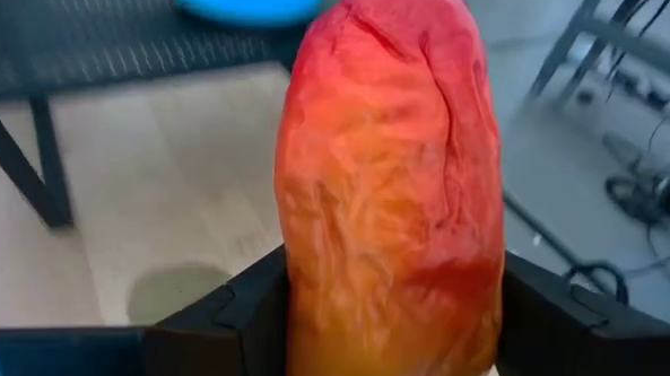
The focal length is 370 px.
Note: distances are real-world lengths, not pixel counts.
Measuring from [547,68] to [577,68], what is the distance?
405 millimetres

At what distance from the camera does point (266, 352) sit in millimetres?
72

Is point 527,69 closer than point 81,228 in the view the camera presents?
No

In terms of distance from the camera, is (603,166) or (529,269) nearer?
(529,269)

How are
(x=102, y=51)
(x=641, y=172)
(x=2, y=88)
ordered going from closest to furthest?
(x=2, y=88), (x=102, y=51), (x=641, y=172)

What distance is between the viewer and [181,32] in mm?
299

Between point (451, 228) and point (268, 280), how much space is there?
0.039m

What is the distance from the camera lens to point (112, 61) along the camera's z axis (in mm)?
258

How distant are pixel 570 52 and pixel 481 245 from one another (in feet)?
10.311

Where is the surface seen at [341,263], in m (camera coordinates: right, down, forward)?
(0.001, 0.015, 0.071)

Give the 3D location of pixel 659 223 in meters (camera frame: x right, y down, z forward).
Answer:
(1.625, 0.176, 1.758)

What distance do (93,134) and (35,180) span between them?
0.442 ft

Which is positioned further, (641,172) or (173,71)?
(641,172)

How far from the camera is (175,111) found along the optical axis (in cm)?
44.3

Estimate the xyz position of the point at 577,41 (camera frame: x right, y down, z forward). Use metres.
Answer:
(1.710, -1.034, 2.496)

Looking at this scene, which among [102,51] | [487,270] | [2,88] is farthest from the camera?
[102,51]

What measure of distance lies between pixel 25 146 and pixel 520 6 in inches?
174.45

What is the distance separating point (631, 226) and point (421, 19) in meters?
2.175

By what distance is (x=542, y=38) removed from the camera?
3213 mm

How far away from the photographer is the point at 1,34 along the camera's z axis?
0.845ft

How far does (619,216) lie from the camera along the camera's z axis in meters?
1.750

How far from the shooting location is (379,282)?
0.069 metres

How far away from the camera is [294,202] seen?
7.7 centimetres
